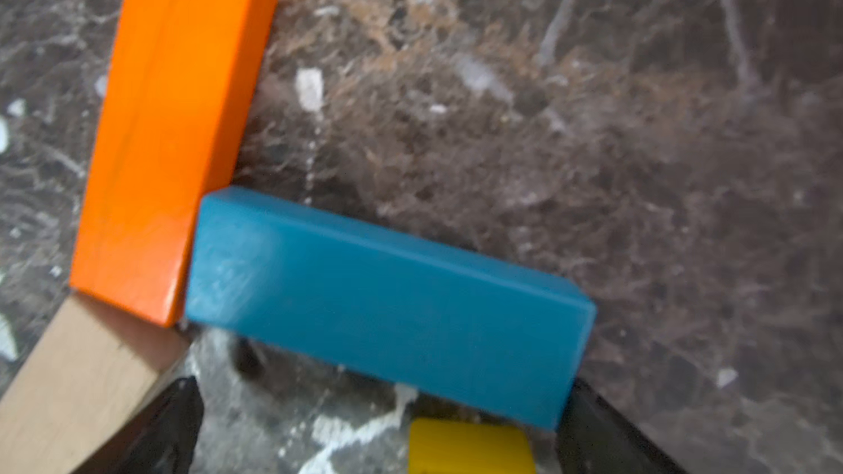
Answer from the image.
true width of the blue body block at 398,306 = 3 centimeters
